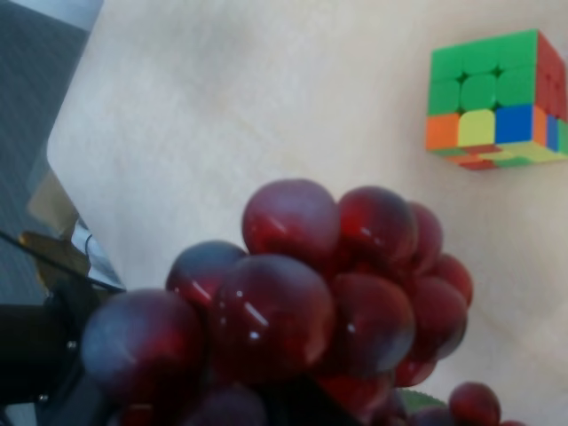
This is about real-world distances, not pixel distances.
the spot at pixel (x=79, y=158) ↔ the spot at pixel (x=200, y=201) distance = 11.9 inches
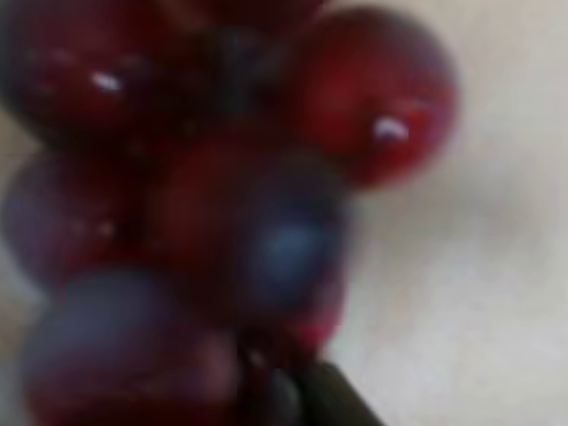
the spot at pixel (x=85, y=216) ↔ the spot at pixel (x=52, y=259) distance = 0.3 inches
